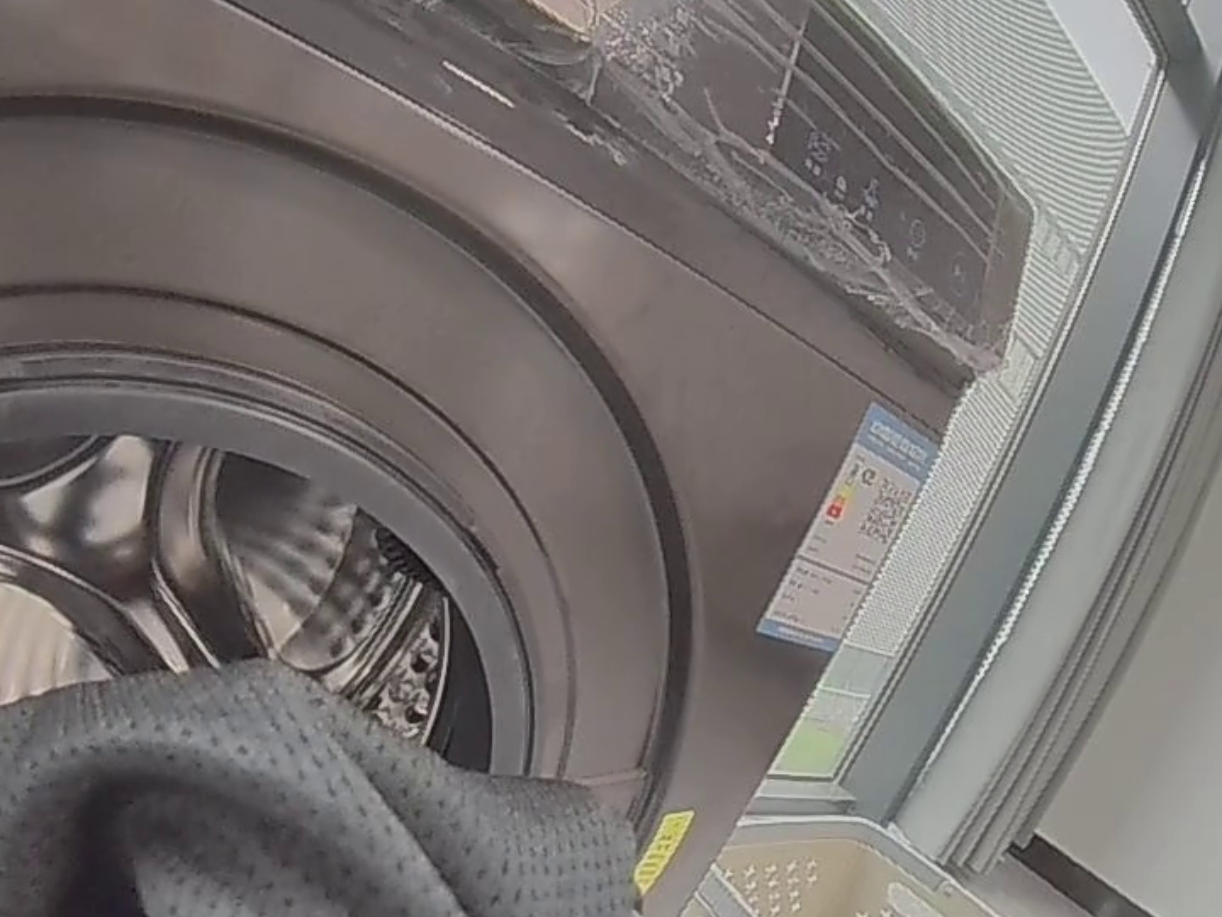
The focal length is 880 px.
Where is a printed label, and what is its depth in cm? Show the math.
Location: (883, 476)
Endpoints: (797, 643), (909, 422)
Apparent size = sqrt((909 - 797)^2 + (643 - 422)^2) = 248 px
Real size ≈ 11.4 cm
Distance from the camera = focal length * real size / apparent size = 880 * 11.4 / 248 = 40.5 cm
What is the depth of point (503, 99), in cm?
24.6
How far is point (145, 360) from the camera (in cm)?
23.3
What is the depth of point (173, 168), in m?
0.221
